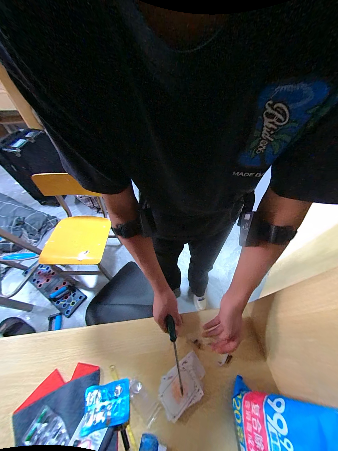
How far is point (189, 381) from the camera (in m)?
0.360
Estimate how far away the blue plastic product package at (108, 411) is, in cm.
33.8
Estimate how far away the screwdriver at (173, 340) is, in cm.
38.0
